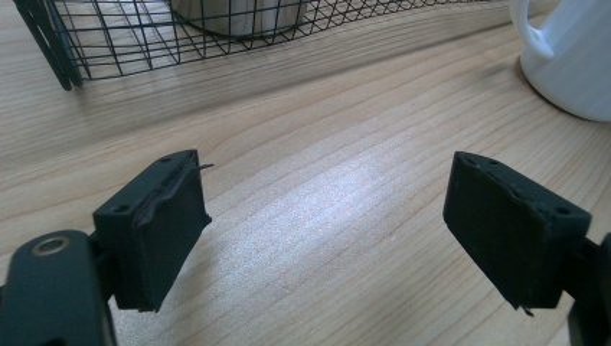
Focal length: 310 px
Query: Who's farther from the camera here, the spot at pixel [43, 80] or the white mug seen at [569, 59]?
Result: white mug seen at [569, 59]
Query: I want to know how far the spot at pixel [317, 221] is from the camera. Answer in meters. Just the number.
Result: 0.131
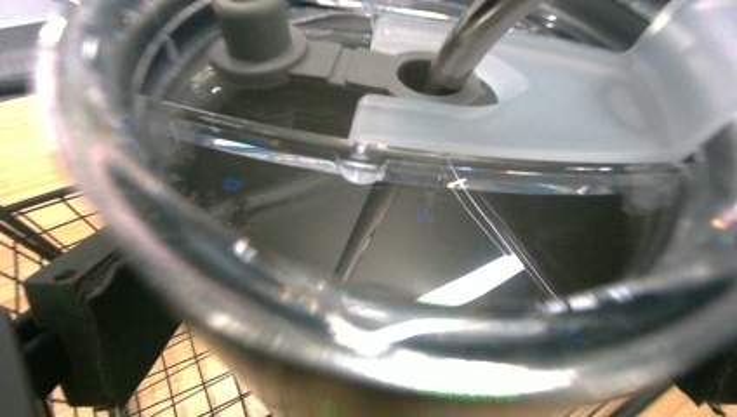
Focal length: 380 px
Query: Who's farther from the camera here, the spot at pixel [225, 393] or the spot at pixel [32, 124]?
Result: spot at pixel [32, 124]
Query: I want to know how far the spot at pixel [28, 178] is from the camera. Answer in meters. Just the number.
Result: 0.232
